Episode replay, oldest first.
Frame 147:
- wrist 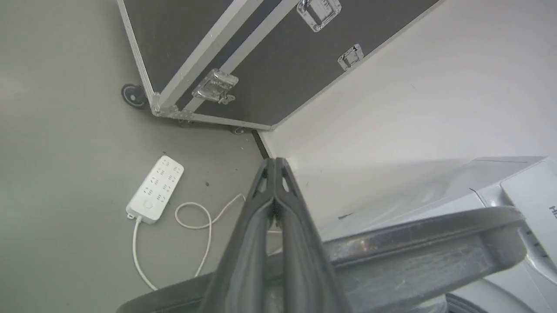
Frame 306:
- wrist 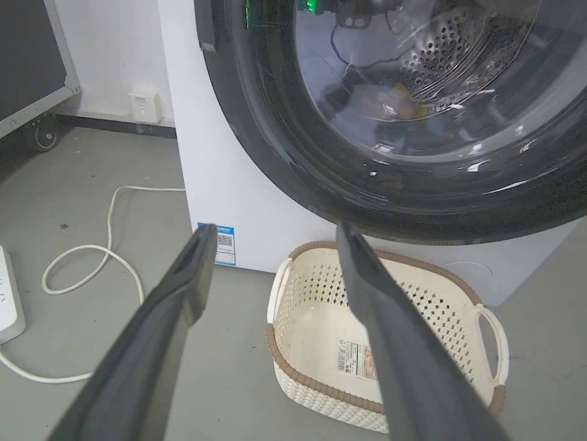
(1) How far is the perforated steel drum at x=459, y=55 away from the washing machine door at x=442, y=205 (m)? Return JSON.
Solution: {"result_m": 0.180}
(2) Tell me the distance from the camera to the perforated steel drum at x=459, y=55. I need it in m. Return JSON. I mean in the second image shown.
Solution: {"result_m": 0.357}
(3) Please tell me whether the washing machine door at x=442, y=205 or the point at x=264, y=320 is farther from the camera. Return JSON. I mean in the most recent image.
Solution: {"result": "point at x=264, y=320"}
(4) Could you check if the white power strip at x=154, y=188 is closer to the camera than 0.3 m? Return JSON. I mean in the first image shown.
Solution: {"result": false}
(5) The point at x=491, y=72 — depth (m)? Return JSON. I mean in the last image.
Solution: {"result_m": 0.360}
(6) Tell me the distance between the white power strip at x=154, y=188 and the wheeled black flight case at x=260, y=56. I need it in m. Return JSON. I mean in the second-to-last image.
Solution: {"result_m": 0.600}
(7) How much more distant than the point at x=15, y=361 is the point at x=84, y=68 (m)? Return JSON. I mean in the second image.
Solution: {"result_m": 0.498}
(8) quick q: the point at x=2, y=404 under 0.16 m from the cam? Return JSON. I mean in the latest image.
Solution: {"result": false}
